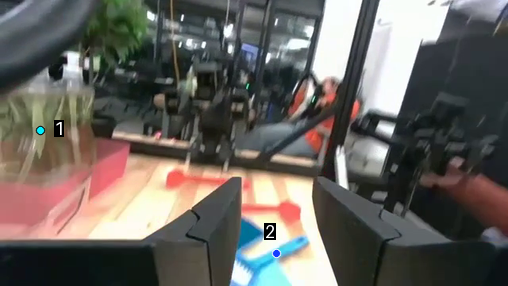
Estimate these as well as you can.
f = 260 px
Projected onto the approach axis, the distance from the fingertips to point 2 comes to 217 mm.
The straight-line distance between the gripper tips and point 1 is 425 mm.
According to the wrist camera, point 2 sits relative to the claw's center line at 233 mm down.
